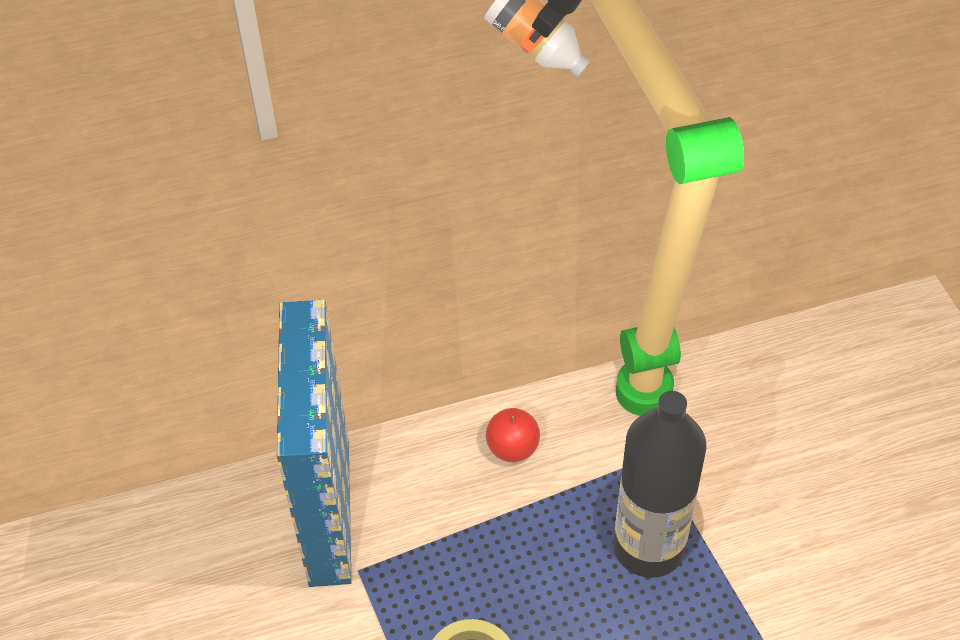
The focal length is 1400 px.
excess range of the point at column 181, row 394 relative to the bottle at column 658, row 488 (meters) = 1.38
distance from the bottle at column 658, row 488 to the box at column 314, row 442 (meters) = 0.38
estimated depth of the point at column 679, row 321 (meters) = 3.01
larger camera distance the point at column 548, row 409 or the point at column 663, row 443 = point at column 548, row 409
Euclidean distance the point at column 679, row 321 to the point at column 663, row 443 (meters) = 1.54
larger camera distance the box at column 314, row 442 or the point at column 737, row 201 = point at column 737, row 201
the point at column 527, row 439 z-depth (meters) = 1.76
